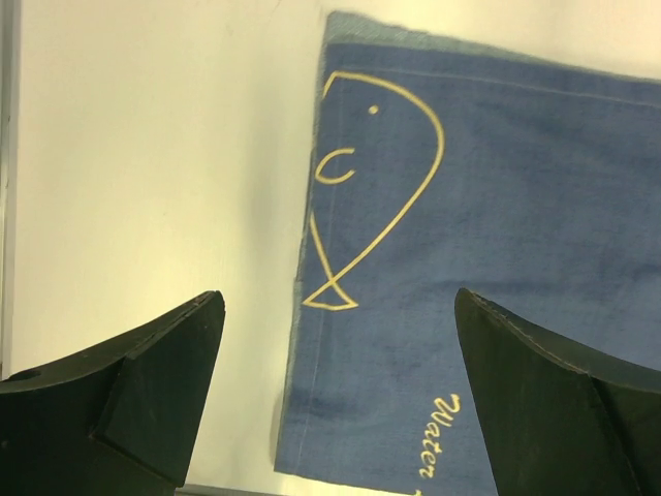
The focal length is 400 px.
Input: What distance separates pixel [430, 437] from the camera? In meters, please.
Output: 0.384 m
Input: Estimate the camera's range to pixel [411, 292]. In meters, please.
Output: 0.364 m
Input: Tell me how far into the scene pixel [198, 117] sits, measured from the camera. In meters, please.
Output: 0.352 m
Input: Tell me if pixel [339, 79] is nearer to the camera than 0.73 m. Reply YES or NO.
Output: YES
Input: Can you tell me whether pixel [98, 390] or pixel [493, 289] is closer to the camera?
Output: pixel [98, 390]
Input: depth of pixel [213, 211]
In meters, please.
Output: 0.362 m
